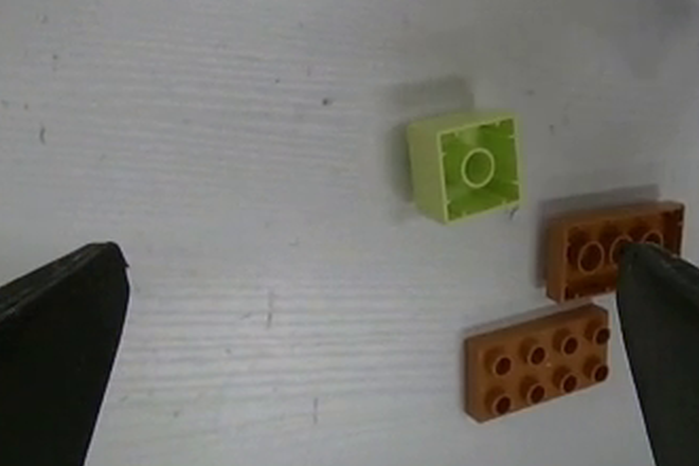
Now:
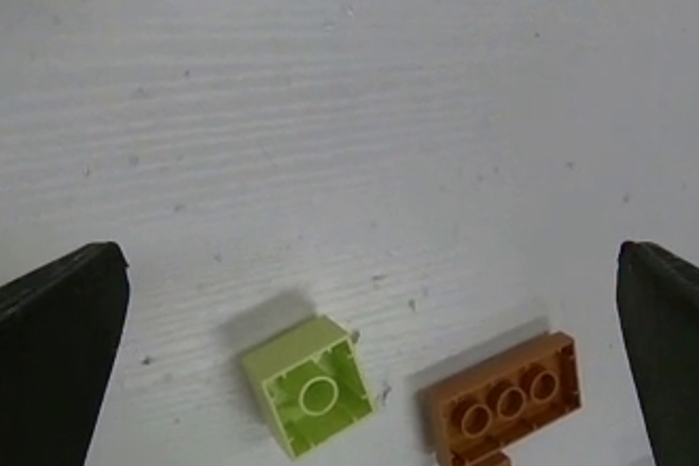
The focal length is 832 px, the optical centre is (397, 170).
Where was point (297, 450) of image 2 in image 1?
[451, 214]
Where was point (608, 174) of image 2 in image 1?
out of view
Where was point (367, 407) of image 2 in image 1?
[514, 195]
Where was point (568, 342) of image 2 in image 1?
[678, 207]
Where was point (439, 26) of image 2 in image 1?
out of view
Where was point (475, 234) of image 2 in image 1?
[615, 79]
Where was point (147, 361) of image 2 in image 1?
[327, 100]
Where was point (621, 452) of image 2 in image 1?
hidden
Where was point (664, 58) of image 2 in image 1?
out of view
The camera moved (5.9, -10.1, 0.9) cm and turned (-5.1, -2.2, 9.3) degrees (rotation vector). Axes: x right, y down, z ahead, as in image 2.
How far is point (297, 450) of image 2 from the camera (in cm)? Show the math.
Same point in image 1: (451, 214)
Lens distortion: small
Without the rotation = (451, 214) rotated by (5.1, 2.2, -9.3) degrees = (483, 128)
Parallax in y = 128 − 450 = -322 px
Pixels from centre = 128 − 170 = -42 px
Depth = (focal length × move down − pixels from centre × move ahead) / parallax = (832 × (-10.1) − (-42) × 0.9) / (-322) = (-8403.2 − (-37.8)) / (-322) = -8365.4 / (-322) = 26.0 cm
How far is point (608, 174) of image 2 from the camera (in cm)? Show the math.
Same point in image 1: out of view, so can't triangulate
Depth ≈ 33.2 cm
